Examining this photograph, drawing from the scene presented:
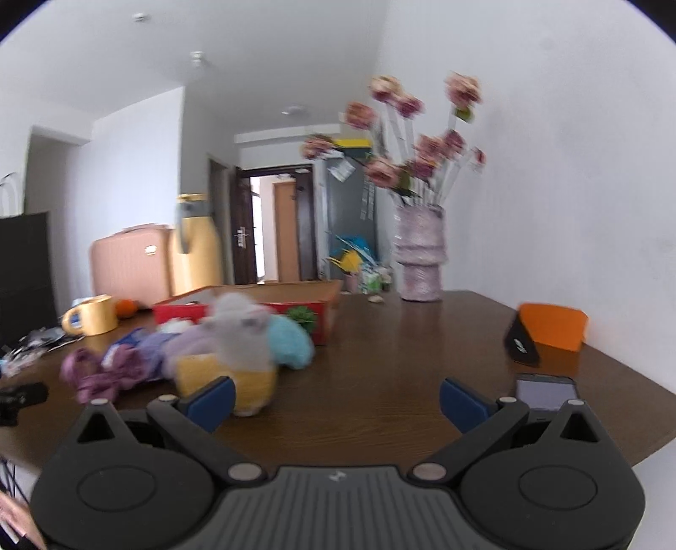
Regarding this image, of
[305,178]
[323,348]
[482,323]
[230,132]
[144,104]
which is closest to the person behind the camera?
[323,348]

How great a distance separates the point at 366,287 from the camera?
7.794 feet

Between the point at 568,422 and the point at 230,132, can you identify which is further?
the point at 230,132

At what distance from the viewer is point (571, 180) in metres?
0.408

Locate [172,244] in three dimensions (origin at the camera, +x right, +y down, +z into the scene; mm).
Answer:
(-439, -155, 738)

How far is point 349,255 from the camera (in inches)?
118.16

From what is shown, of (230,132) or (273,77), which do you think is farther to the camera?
(230,132)

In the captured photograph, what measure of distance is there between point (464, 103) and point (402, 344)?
50.7 cm

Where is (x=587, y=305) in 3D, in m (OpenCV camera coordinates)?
(0.414, 0.003, 0.403)

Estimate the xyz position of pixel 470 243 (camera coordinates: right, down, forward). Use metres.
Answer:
(0.410, -0.187, 0.915)

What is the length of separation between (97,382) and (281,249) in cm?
508.8

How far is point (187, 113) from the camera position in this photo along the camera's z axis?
2.700 m

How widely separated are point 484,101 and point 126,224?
3.429 meters

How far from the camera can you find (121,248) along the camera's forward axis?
752 millimetres

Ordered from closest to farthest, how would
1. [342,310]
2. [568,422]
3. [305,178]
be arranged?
1. [568,422]
2. [342,310]
3. [305,178]

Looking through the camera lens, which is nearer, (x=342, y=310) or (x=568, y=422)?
(x=568, y=422)

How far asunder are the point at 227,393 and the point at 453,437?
20.2 centimetres

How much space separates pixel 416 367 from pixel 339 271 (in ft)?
9.953

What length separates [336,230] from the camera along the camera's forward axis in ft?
11.010

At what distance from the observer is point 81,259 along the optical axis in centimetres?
280.9

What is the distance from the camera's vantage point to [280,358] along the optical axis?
1.267ft

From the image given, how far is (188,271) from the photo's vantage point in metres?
0.733

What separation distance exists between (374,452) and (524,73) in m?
0.737
